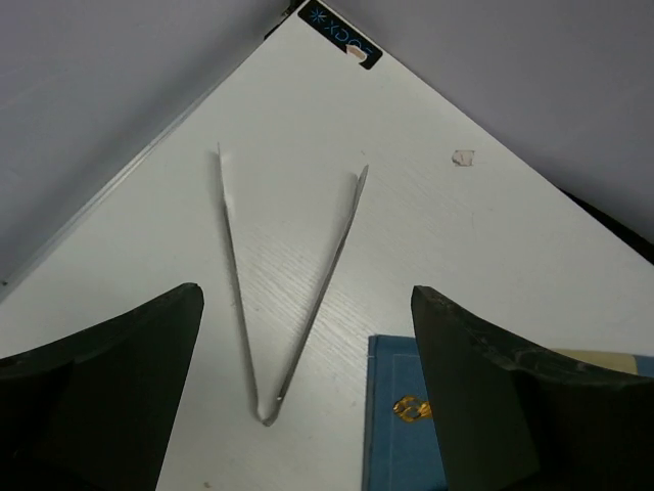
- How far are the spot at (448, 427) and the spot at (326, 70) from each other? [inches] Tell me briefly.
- Straight-line distance, the spot at (448, 427) to the spot at (326, 70): 17.8in.
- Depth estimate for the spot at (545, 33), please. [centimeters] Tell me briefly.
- In camera coordinates, the spot at (545, 33) has a depth of 37.1cm.
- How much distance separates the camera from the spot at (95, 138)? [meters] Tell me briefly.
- The range from the camera to the spot at (95, 138) is 0.387m.
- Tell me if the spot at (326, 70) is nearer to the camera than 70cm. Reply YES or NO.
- YES
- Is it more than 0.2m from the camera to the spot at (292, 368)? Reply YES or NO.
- YES
